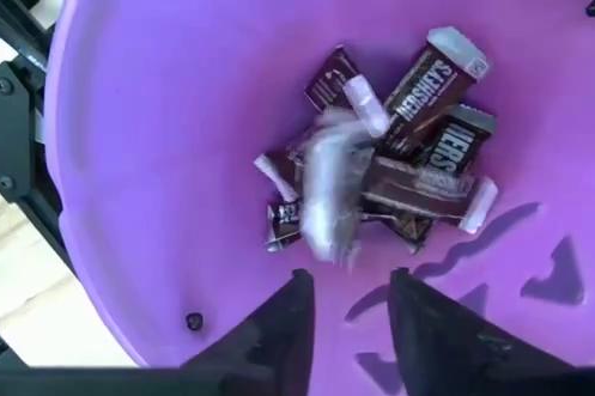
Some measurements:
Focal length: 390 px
Input: How should the TCP move, along its own three axes, to reach the silvery wrapper at (339, 148)?
Output: 0.000 meters to the left, 0.025 meters up, 0.082 meters forward.
